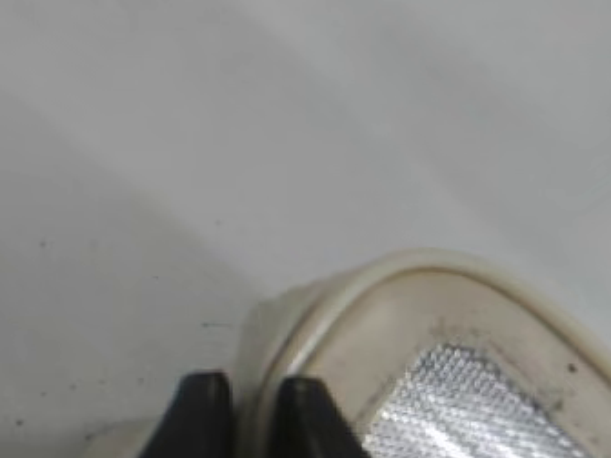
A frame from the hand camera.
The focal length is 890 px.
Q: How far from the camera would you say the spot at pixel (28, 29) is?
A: 26.9 cm.
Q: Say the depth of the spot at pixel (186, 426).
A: 9.9 cm.
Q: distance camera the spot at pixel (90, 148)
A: 26.6 cm.
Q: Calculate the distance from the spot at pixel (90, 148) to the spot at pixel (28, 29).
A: 4.2 cm.
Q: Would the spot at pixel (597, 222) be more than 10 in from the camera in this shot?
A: Yes.
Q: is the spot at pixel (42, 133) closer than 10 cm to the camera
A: No.
